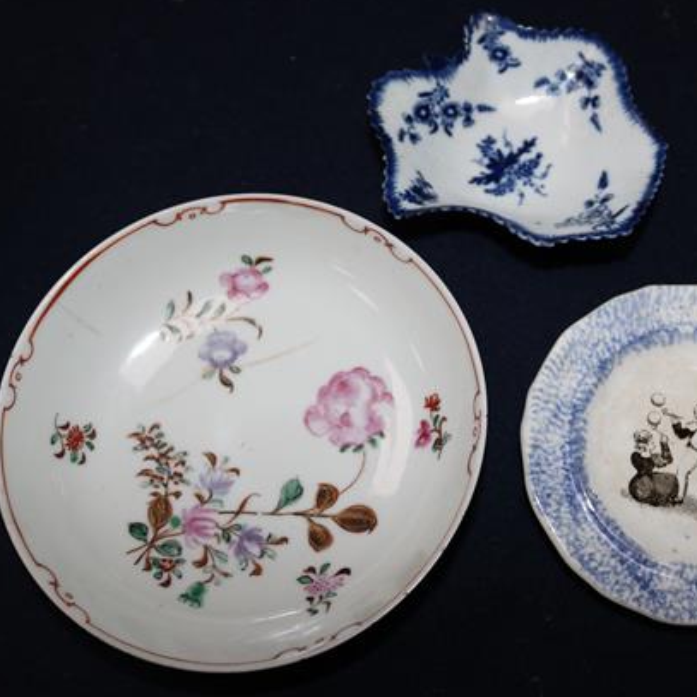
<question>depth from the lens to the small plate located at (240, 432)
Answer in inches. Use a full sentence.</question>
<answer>The estimated depth of the small plate located at (240, 432) from the camera is 17.5 inches.</answer>
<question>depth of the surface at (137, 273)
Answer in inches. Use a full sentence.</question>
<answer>The estimated depth of the surface at (137, 273) from the camera is 17.5 inches.</answer>
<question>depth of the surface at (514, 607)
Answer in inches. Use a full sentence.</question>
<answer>The estimated depth of the surface at (514, 607) from the camera is 17.4 inches.</answer>
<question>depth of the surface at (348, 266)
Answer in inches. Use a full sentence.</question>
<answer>The estimated depth of the surface at (348, 266) from the camera is 17.7 inches.</answer>
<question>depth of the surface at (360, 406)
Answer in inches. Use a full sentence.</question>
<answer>The estimated depth of the surface at (360, 406) from the camera is 17.5 inches.</answer>
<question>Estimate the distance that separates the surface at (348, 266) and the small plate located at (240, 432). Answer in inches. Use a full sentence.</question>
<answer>The surface at (348, 266) and the small plate located at (240, 432) are 2.5 inches apart.</answer>
